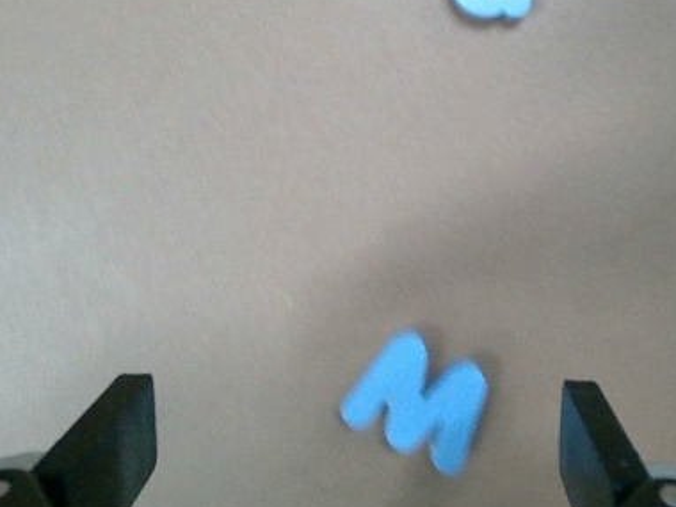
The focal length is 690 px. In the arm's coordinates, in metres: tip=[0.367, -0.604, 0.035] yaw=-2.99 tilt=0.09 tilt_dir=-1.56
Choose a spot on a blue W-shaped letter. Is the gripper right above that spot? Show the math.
Blue W-shaped letter: at (442, 413)
Where the gripper would land: (365, 367)
Error right in the image ≈ 0.022 m
Error up in the image ≈ -0.014 m
Image right, in the arm's axes = (cos(yaw), sin(yaw)) = (cos(-2.99), sin(-2.99)) = (-0.989, -0.151)
Image up, in the arm's axes = (-sin(yaw), cos(yaw)) = (0.151, -0.989)
Move = error right × image right + error up × image up = 0.022 × (-0.989, -0.151) + (-0.014) × (0.151, -0.989) = (-0.024, 0.011) m
Goal = tip + move = (0.367, -0.604) + (-0.024, 0.011) = (0.343, -0.593) m
Distance to move = √((-0.024)² + 0.011²) = 0.026 m
Lined up (within 0.02 m)? 0.026 ≥ 0.02, so no
